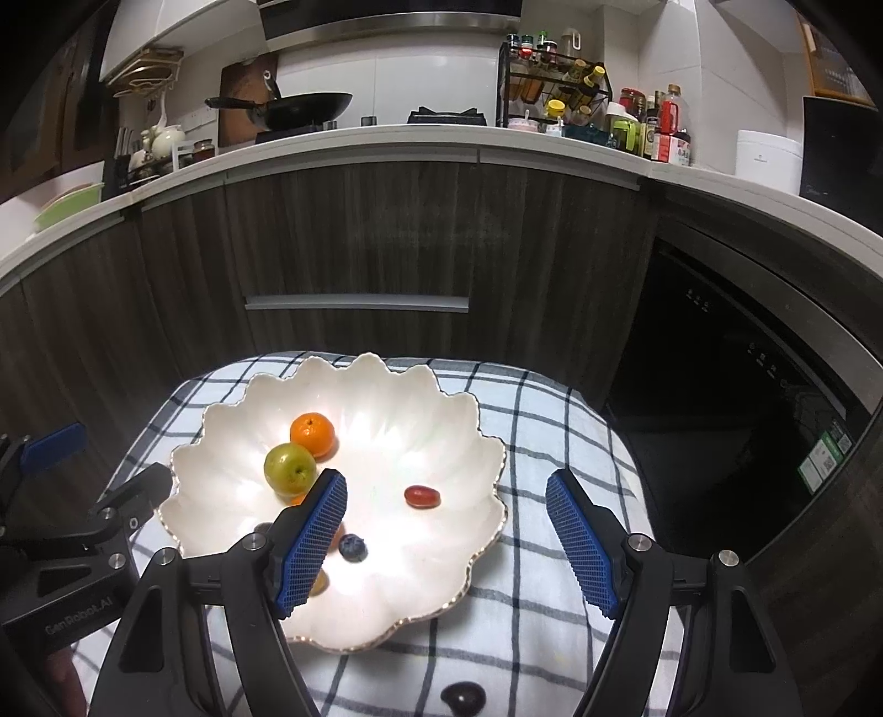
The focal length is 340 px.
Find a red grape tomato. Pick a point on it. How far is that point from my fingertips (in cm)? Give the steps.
Where the fingertips would meet: pixel (448, 474), depth ≈ 12.9 cm
Red grape tomato: pixel (423, 497), depth ≈ 27.0 cm
Ahead = object depth − fingertip depth = 27.0 − 12.9 = 14.1 cm
Right of the fingertips ≈ -2.0 cm
Down from the fingertips ≈ 6.0 cm
Straight-line distance = √(ahead² + right² + down²) = √(14.1² + (-2.0)² + 6.0²) = 15.5 cm
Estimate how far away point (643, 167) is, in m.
0.514
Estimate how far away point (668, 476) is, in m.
0.554
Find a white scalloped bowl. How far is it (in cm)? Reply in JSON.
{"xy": [442, 419], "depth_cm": 31.2}
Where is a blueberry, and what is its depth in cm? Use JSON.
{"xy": [352, 547], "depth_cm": 22.8}
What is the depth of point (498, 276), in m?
0.720
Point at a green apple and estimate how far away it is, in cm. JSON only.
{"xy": [290, 467], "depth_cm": 25.4}
